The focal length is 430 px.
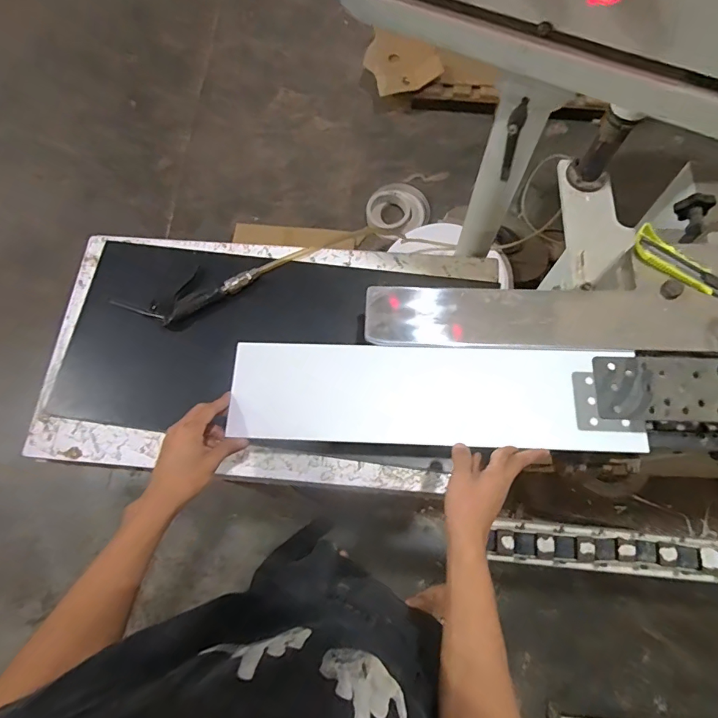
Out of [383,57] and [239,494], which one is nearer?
[239,494]

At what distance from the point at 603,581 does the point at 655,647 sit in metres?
0.25

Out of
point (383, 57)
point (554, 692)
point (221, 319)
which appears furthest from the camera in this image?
point (383, 57)

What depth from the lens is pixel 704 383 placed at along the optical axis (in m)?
0.52

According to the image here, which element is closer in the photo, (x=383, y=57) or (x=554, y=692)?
(x=554, y=692)

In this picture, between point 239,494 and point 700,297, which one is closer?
point 700,297

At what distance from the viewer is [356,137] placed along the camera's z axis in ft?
6.08

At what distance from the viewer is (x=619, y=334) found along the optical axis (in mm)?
612

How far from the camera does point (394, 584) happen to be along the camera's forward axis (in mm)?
1294

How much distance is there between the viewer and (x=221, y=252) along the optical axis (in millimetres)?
795

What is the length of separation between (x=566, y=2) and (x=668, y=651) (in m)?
1.57

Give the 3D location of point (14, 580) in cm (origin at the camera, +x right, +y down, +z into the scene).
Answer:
(-112.2, 72.2, 143.1)

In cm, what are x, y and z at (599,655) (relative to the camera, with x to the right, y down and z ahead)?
(67.2, 82.6, 119.2)

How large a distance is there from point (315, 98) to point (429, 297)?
1708 millimetres

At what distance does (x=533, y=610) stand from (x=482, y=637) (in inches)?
37.50

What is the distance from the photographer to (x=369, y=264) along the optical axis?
2.532 ft

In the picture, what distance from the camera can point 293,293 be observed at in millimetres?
775

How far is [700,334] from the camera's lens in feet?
1.98

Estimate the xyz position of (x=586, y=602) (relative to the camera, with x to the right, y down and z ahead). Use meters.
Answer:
(0.631, 0.675, 1.185)

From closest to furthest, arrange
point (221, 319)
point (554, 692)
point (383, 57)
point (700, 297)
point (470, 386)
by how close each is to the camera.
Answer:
1. point (700, 297)
2. point (221, 319)
3. point (470, 386)
4. point (554, 692)
5. point (383, 57)

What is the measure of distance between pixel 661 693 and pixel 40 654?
153.5 centimetres

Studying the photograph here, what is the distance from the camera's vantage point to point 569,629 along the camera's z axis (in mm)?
1180

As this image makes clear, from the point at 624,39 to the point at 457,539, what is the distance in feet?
1.59
